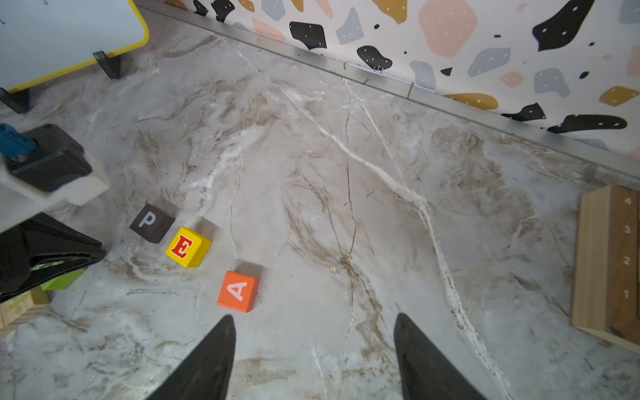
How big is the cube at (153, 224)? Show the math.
Real span ≈ 3.4 cm
Opposite edges: (138, 214), (165, 233)
Span in the image = √((165 − 138)² + (233 − 214)²) = 33 px
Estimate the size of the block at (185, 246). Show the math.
Real span ≈ 3.3 cm
Opposite edges: (173, 239), (203, 257)
Span in the image = √((203 − 173)² + (257 − 239)²) = 35 px
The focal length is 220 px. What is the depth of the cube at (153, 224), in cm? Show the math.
Depth = focal length × real span ÷ span in the image = 220 × 3.4 ÷ 33 = 22.7 cm
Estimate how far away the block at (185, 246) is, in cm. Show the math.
Depth = focal length × real span ÷ span in the image = 220 × 3.3 ÷ 35 = 20.7 cm
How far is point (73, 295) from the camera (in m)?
0.234
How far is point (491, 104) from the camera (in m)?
0.278
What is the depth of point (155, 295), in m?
0.228
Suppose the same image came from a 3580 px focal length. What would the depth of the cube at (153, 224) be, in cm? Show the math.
Depth = focal length × real span ÷ span in the image = 3580 × 3.4 ÷ 33 = 368.8 cm
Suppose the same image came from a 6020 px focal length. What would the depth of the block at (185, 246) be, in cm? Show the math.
Depth = focal length × real span ÷ span in the image = 6020 × 3.3 ÷ 35 = 567.6 cm
